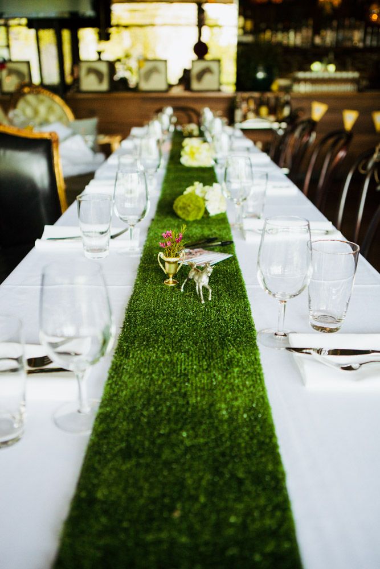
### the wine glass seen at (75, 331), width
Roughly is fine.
3 in

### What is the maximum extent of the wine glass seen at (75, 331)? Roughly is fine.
8 in

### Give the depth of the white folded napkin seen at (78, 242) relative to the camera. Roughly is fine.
57 in

